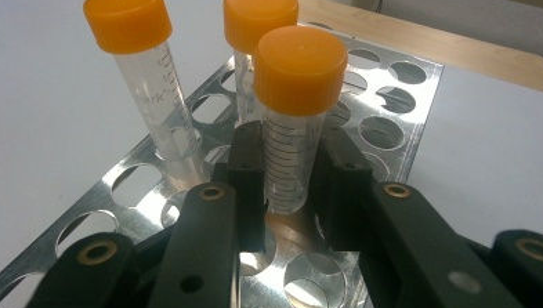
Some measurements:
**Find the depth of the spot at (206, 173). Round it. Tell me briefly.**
Around 5 inches.

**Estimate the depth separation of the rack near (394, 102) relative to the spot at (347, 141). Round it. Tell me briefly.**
Close to 2 inches.

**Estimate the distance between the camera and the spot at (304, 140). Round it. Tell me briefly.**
That's 3 inches.

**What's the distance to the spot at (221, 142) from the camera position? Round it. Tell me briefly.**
About 5 inches from the camera.

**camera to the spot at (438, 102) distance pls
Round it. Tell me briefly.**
10 inches, roughly.

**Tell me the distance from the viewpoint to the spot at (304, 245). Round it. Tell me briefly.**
I'd say 4 inches.

